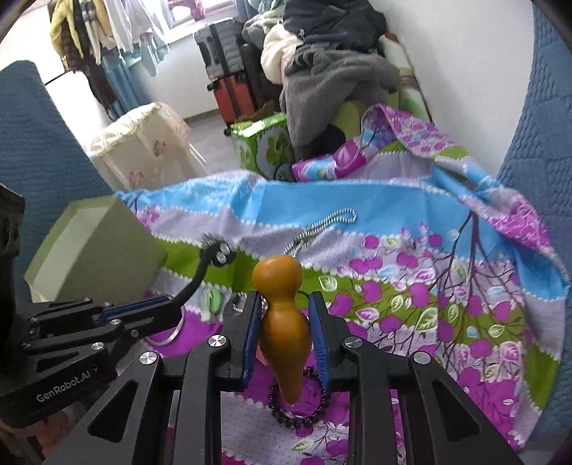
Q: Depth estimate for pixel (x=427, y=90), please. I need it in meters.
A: Approximately 0.491 meters.
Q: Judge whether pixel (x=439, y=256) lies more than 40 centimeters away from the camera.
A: No.
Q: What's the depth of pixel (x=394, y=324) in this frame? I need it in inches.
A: Roughly 6.8 inches from the viewpoint.
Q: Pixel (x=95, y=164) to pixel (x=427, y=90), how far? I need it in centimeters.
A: About 92.5 centimeters apart.
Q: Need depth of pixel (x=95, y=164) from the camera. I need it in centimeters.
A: Roughly 39.5 centimeters.
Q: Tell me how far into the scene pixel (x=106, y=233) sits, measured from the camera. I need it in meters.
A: The depth is 0.185 meters.
